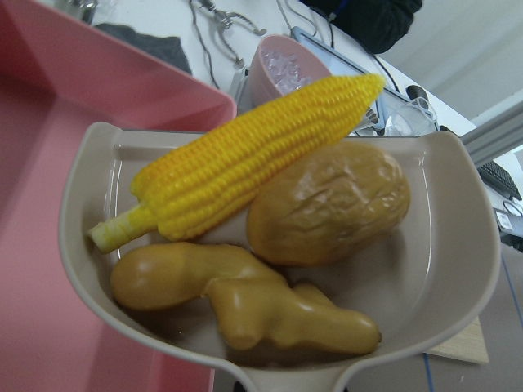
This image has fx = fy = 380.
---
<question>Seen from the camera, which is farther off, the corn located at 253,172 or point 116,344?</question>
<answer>point 116,344</answer>
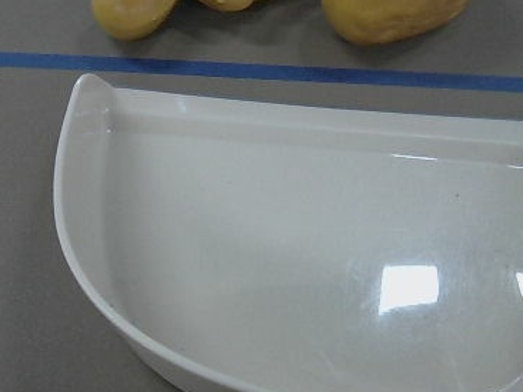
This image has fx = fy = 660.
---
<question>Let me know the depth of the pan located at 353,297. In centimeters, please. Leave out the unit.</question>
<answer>27.4</answer>
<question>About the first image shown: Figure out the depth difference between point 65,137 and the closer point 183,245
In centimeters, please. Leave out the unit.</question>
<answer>21.9</answer>
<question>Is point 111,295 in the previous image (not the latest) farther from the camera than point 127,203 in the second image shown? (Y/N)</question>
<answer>N.</answer>
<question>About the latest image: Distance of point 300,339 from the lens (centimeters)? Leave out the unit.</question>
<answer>26.2</answer>
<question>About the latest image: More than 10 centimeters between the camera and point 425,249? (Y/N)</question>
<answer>Y.</answer>
